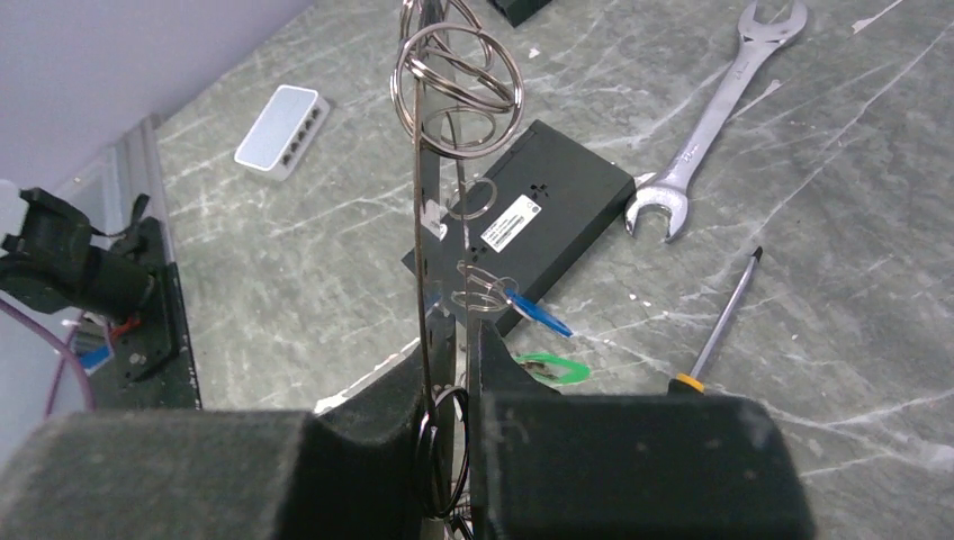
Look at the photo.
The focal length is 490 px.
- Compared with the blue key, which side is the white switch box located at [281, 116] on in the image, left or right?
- Left.
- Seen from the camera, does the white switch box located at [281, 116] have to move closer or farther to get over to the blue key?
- Closer.
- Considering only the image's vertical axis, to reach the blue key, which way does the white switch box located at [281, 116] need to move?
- Down.
